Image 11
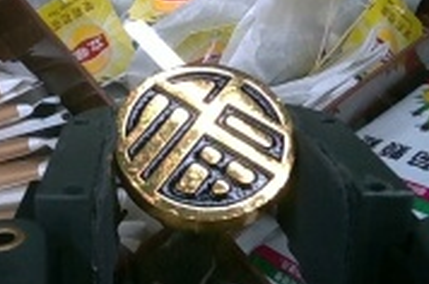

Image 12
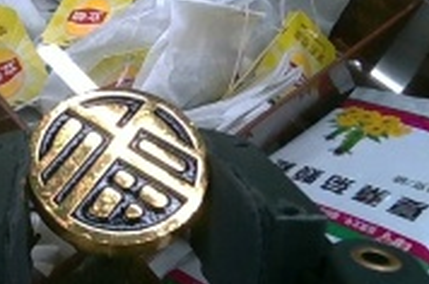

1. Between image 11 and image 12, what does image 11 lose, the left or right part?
Right
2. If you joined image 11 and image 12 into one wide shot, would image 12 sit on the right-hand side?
Yes
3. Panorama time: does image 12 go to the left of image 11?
No
